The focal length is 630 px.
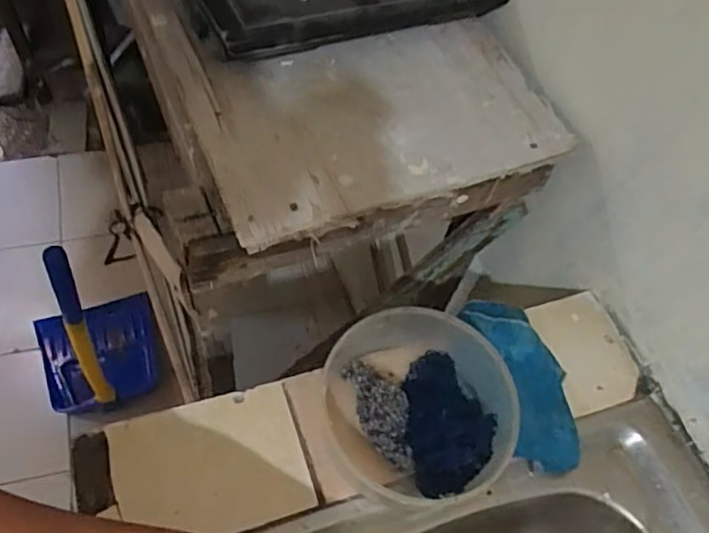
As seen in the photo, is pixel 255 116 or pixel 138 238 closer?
pixel 255 116

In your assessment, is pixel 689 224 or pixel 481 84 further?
pixel 481 84

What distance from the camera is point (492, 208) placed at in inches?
28.14

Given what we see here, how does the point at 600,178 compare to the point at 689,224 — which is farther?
the point at 600,178

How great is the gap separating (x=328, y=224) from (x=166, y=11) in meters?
0.318

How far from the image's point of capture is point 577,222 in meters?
0.718

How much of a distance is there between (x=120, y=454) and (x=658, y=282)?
0.541 meters

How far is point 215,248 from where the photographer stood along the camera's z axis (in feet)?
1.812

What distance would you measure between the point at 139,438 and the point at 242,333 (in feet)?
3.281

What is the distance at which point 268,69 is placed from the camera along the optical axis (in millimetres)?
654

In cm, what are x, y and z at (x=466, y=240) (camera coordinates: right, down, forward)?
(13.1, -3.0, 75.2)

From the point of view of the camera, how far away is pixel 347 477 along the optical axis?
0.567 m

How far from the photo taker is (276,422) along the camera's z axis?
58.8cm

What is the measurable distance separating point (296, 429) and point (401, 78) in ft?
1.217

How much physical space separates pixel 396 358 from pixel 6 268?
54.93 inches

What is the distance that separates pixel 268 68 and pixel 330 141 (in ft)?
0.381

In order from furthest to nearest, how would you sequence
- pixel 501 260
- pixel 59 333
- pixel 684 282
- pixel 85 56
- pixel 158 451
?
pixel 59 333, pixel 85 56, pixel 501 260, pixel 684 282, pixel 158 451

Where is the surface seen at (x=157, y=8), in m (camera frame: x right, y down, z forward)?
(-0.218, -0.284, 0.684)

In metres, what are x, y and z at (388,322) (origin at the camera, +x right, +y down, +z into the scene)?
(0.031, 0.052, 0.590)

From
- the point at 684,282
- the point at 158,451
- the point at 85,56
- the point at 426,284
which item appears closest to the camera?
the point at 158,451

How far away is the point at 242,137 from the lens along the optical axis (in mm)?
610

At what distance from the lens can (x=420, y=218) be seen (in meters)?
0.663

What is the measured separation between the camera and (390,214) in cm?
62.0
